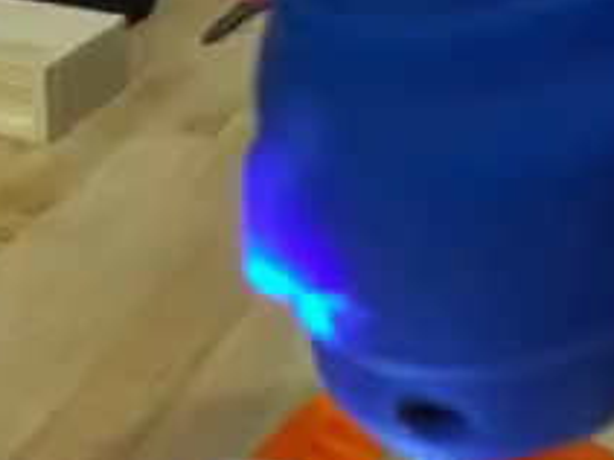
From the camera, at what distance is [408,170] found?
8.2 centimetres

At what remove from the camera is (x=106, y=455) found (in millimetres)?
415

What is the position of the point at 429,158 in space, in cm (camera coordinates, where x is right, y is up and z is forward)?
(0.9, 0.5, 8.1)

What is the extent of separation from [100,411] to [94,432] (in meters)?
0.014

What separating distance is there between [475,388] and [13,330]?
0.421m

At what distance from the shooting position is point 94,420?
43.3 centimetres

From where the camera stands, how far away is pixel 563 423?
0.322ft

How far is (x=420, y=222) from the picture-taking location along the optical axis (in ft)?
0.274

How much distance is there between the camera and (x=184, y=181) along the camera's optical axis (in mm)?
637

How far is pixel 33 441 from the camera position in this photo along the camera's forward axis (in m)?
0.418

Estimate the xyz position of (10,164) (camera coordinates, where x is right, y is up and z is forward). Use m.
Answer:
(-0.182, 0.041, 0.638)

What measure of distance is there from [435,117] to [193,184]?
1.836 ft

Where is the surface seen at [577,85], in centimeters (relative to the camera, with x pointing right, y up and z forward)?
(1.8, 1.0, 7.8)

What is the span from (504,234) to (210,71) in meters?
0.735

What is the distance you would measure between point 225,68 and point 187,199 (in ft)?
0.718

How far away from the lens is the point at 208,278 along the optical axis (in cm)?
54.2

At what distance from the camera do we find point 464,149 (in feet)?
0.263
